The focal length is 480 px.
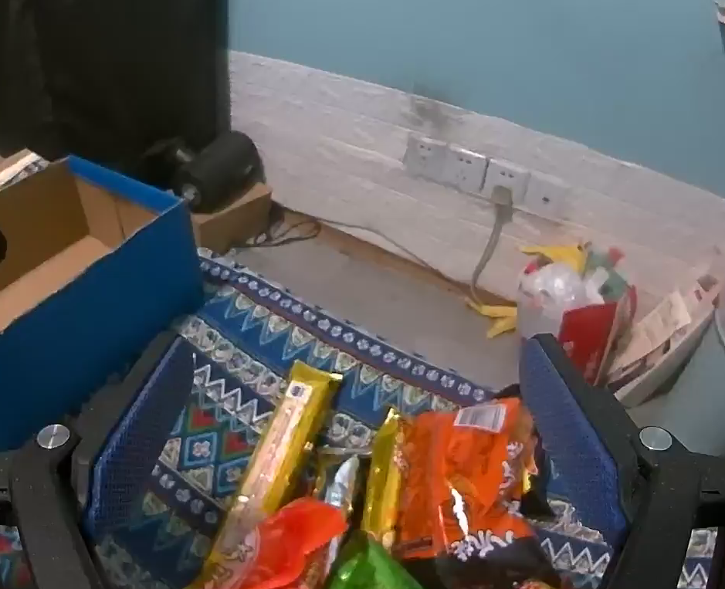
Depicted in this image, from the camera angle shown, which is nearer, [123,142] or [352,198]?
[123,142]

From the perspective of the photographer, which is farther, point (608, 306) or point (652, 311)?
point (652, 311)

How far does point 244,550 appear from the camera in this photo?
23.3 centimetres

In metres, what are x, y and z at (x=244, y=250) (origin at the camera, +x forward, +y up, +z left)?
(1.124, 0.102, 0.285)

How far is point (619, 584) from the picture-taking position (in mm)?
50

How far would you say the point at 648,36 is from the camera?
0.58m

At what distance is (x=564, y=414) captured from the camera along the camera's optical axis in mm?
92

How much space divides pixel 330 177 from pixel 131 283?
0.77m

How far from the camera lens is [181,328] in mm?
424

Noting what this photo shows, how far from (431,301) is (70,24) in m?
0.94

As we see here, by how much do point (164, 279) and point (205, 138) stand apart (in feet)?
2.68

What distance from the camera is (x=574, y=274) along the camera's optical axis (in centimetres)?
73.5

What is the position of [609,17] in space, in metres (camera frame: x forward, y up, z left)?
(0.595, 0.428, -0.406)

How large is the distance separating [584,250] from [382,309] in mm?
440

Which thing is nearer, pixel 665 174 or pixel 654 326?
pixel 665 174

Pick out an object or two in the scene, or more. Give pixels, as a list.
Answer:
- snacks [379,527]

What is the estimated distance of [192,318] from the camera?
1.428 ft

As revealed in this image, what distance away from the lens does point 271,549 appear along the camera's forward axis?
0.23m
